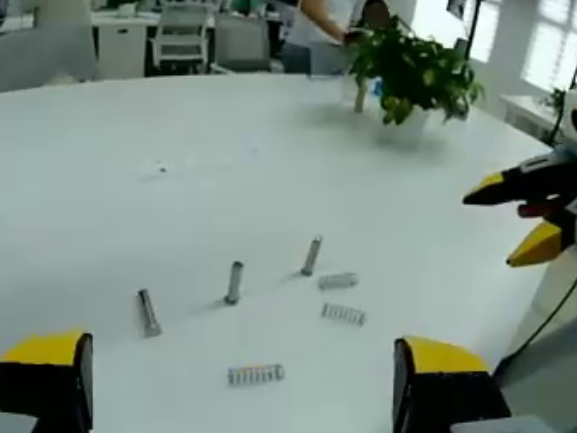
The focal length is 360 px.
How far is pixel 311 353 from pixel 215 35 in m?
2.410

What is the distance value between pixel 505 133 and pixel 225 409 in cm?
169.7

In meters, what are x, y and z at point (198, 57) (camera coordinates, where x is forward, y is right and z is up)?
(2.926, -0.785, 1.400)

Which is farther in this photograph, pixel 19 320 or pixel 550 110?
pixel 550 110

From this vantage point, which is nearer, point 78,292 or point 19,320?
point 19,320

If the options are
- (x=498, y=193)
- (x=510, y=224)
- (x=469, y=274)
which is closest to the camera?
(x=498, y=193)

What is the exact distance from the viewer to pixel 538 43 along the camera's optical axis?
3.951 metres

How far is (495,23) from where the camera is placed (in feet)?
14.404

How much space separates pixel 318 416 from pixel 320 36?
5.236ft

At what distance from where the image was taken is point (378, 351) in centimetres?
38.3

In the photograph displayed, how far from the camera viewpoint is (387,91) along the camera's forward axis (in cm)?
85.2

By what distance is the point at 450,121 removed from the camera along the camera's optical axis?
4.476ft

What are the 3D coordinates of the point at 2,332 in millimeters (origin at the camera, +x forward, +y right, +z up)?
(275, -285, -131)

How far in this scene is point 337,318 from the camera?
0.413m

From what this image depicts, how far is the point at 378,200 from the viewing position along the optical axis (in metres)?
0.675

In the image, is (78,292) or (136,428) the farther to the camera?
(78,292)

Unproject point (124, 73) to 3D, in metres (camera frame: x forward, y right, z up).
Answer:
(2.612, -1.346, 1.169)

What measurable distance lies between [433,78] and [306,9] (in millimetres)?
959

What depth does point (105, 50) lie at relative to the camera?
7.995 ft

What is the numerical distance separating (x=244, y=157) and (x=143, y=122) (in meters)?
0.262

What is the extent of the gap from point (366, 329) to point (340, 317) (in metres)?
0.034

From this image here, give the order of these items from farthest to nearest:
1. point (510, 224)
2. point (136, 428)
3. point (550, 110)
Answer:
point (550, 110) → point (510, 224) → point (136, 428)

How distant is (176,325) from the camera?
0.358m
